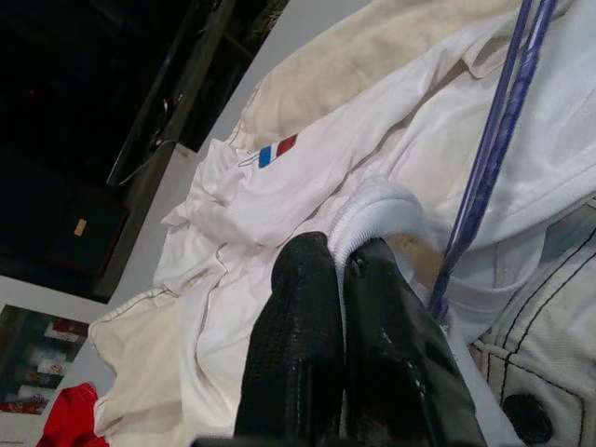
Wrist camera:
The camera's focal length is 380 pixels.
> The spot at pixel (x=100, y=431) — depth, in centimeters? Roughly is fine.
Approximately 38 centimeters.
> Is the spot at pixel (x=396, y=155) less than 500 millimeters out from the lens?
yes
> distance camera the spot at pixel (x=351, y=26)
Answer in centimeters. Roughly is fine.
Close to 36 centimeters.
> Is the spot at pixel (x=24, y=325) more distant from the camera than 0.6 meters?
yes
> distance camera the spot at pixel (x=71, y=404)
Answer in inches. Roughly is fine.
Maybe 21 inches.
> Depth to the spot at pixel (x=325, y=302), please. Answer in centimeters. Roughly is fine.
It's 7 centimeters away.
